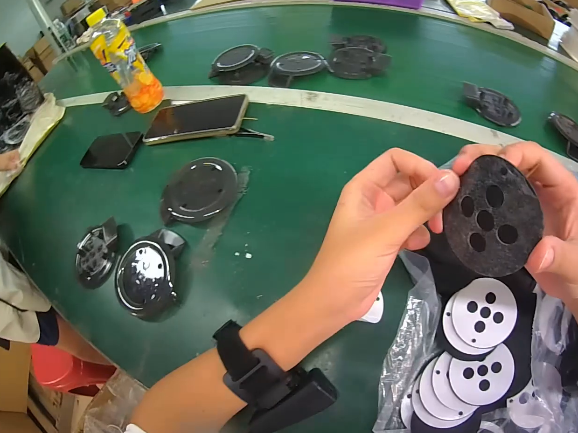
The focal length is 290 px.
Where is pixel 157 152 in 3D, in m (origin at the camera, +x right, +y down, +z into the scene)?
(-0.200, -0.097, 0.399)

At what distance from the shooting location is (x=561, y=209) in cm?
11.4

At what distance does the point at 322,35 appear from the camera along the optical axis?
65.6 centimetres

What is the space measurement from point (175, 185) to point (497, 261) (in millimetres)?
328

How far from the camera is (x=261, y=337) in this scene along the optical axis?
0.567 ft

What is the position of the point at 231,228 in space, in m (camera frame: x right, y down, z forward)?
(-0.062, 0.013, 0.306)

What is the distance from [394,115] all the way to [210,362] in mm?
349

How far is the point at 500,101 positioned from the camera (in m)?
0.340

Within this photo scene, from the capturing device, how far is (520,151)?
0.352 feet

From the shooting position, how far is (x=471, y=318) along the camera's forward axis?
198mm

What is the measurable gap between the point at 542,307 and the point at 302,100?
1.246ft

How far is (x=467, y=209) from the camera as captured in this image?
128 millimetres

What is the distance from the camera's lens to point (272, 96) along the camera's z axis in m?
0.397

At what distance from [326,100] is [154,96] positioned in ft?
0.982

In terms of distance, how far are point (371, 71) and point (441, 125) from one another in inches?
5.95

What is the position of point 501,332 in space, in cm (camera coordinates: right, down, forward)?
(17.8, 9.9, 18.0)

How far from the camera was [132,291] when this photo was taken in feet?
0.917

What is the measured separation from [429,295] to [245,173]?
0.241m
